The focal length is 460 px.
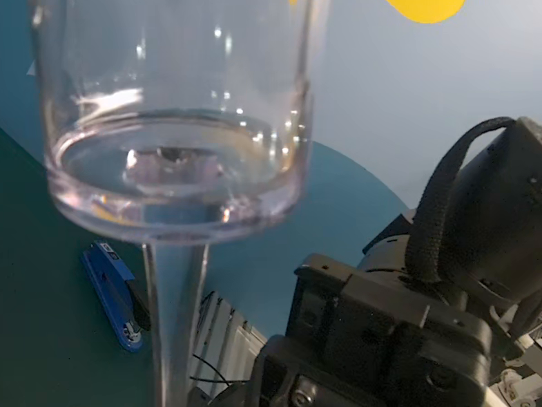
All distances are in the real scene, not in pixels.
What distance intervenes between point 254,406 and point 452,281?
0.375ft

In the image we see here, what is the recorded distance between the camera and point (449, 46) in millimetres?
672

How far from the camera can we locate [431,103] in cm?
70.1

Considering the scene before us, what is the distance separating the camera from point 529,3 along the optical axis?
65.2 centimetres

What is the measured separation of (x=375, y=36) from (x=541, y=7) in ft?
0.645

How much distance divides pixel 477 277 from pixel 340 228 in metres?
0.553

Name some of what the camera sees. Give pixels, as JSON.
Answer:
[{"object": "thin stem", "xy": [175, 349]}]

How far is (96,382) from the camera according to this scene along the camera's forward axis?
0.514 meters

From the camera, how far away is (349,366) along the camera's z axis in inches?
6.79

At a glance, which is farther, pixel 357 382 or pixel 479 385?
pixel 357 382

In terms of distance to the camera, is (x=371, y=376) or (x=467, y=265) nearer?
(x=371, y=376)

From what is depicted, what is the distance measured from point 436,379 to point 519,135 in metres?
0.107

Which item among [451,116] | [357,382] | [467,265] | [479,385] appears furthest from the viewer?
[451,116]

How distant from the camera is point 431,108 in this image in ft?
2.307

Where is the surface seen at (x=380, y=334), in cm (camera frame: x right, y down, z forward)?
(3.5, 4.1, 16.6)

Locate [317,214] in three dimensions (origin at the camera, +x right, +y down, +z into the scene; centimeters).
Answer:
(6.7, 1.9, 76.8)

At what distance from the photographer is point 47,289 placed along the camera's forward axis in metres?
0.544

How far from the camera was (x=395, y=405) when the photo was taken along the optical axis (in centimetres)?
16.3
